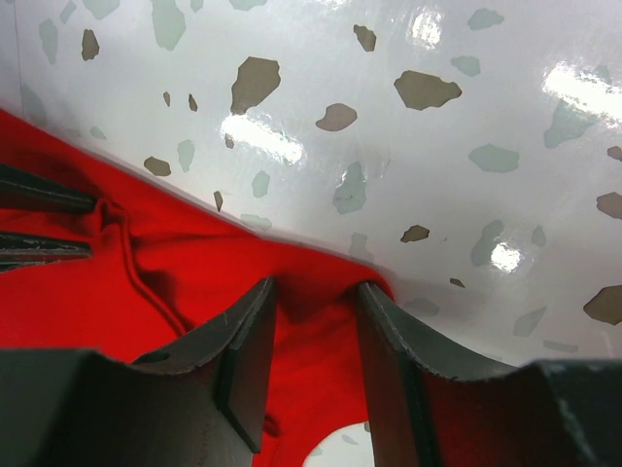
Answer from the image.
I'm checking: pixel (222, 125) further than 19 centimetres from the camera? No.
I'm checking: pixel (54, 23) further than 26 centimetres from the camera? No.
I'm checking: pixel (226, 326) further than 4.1 centimetres from the camera? Yes.
I'm checking: pixel (238, 343) further than 10 centimetres from the camera? No.
I'm checking: pixel (558, 239) further than 5.6 centimetres from the camera? Yes.
I'm checking: pixel (401, 152) further than 30 centimetres from the camera? No.
How far apart are pixel (558, 239) and pixel (238, 343) in real space, point to point? Spell it out. Ten centimetres.
